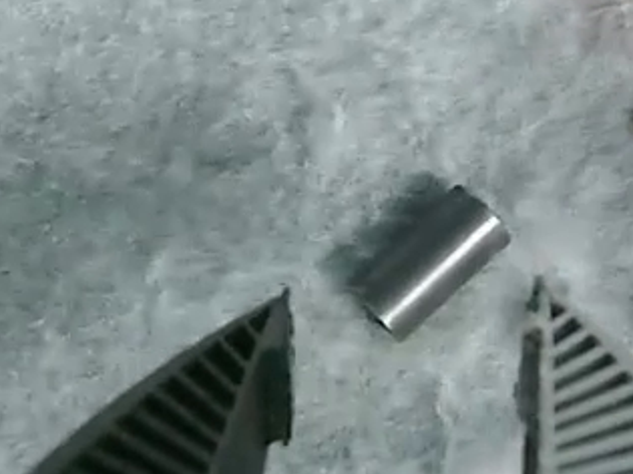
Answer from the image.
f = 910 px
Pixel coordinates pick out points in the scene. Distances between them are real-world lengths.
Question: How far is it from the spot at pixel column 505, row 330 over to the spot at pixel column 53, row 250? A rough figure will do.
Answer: 10 cm.

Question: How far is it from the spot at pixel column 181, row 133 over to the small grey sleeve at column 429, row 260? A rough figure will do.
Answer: 6 cm.

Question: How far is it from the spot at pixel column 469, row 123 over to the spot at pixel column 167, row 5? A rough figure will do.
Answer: 8 cm.

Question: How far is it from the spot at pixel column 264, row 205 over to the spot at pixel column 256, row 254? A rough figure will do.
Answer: 1 cm.

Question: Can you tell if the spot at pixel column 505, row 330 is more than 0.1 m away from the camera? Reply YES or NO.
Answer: YES.

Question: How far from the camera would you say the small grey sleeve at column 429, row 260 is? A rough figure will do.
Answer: 19 cm.

